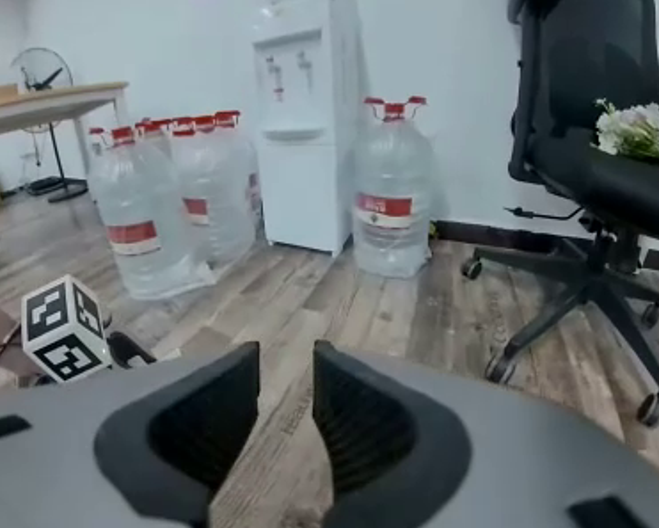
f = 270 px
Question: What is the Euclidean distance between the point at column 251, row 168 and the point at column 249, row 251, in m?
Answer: 0.320 m

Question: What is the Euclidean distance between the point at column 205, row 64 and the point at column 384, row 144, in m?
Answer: 0.982 m

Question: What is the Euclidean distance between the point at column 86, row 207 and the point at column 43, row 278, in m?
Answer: 1.099 m

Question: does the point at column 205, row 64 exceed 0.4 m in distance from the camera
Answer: yes

